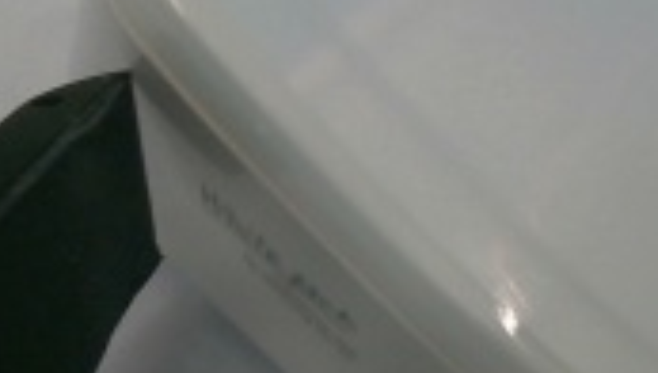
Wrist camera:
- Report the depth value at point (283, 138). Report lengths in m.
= 0.090
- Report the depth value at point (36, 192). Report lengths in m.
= 0.080
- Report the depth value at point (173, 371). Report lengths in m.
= 0.140
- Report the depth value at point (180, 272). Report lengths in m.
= 0.147
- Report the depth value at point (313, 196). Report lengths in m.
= 0.091
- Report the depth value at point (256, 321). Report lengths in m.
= 0.139
